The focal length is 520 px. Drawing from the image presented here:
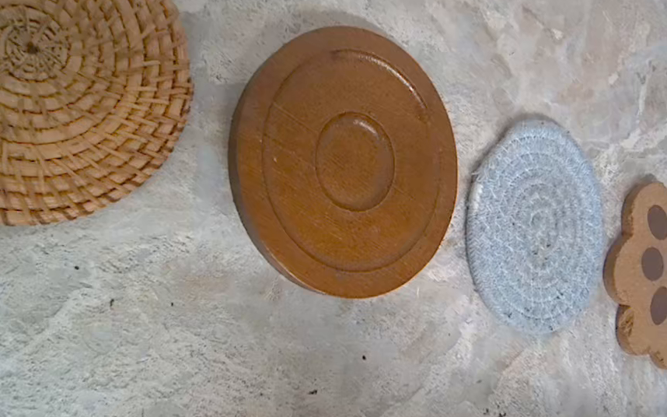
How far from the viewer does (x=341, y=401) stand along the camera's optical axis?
0.23m

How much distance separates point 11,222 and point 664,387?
38.8cm

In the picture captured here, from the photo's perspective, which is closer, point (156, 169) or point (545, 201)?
point (156, 169)

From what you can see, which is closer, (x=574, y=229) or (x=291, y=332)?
(x=291, y=332)

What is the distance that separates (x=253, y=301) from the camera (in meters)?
0.21

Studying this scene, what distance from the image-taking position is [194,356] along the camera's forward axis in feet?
0.66

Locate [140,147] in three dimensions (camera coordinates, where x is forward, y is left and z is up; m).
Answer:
(0.192, 0.070, 0.020)

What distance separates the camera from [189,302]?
0.20m

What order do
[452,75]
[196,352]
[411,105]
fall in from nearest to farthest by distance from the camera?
[196,352], [411,105], [452,75]

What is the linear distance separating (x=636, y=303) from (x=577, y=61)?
0.15 metres

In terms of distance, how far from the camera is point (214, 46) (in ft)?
0.69

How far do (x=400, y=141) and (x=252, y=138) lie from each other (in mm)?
71

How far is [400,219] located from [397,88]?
0.06 metres

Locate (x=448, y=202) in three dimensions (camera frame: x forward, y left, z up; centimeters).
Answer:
(25.2, -5.5, 0.2)

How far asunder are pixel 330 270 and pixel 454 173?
7.9 centimetres

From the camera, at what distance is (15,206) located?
0.570ft

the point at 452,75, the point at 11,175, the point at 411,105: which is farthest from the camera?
the point at 452,75

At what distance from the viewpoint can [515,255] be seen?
278mm

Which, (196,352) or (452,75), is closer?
(196,352)

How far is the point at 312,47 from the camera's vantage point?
0.22 metres

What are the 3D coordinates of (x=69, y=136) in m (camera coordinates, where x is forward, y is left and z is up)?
(0.181, 0.089, 0.023)

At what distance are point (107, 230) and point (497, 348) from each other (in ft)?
0.65

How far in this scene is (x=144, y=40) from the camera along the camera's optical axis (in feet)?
0.64
